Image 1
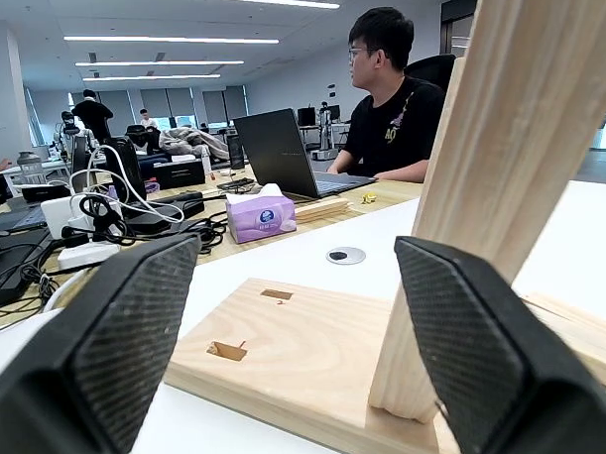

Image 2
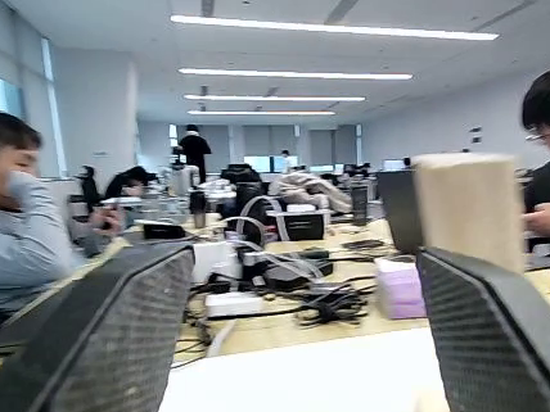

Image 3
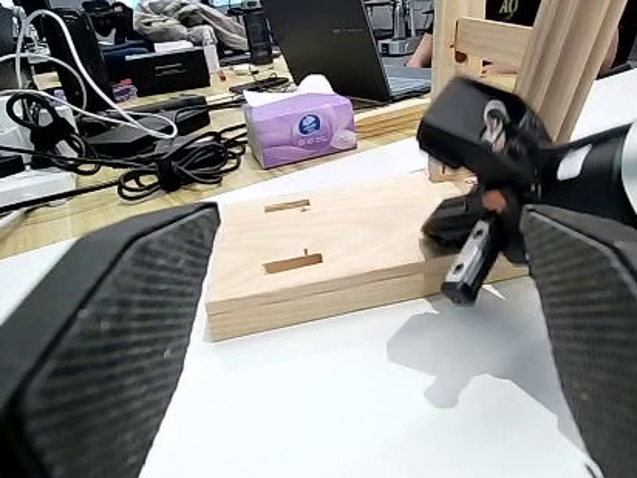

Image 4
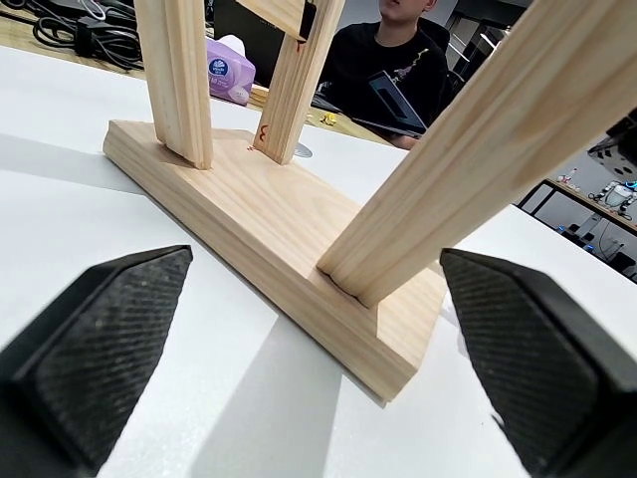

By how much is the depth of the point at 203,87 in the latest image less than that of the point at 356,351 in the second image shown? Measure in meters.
0.336 m
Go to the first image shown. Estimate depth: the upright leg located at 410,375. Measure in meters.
0.160 m
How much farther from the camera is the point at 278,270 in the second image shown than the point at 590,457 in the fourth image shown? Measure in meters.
0.740 m
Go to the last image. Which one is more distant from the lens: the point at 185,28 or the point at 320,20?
the point at 320,20
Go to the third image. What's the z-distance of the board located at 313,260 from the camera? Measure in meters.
0.307 m
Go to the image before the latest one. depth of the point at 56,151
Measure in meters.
0.594 m
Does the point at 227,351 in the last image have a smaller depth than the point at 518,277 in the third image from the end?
no
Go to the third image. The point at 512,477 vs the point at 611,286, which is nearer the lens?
the point at 611,286
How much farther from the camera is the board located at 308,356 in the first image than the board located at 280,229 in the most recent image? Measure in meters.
0.043 m
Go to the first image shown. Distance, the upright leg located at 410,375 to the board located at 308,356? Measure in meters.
0.086 m
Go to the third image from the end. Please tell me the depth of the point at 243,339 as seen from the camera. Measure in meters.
0.582 m
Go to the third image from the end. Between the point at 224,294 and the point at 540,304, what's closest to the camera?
the point at 540,304
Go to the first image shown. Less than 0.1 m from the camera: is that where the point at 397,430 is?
no
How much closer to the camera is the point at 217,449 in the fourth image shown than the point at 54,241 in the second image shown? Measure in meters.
0.905 m
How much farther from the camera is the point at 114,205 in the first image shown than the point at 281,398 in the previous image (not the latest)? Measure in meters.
0.361 m
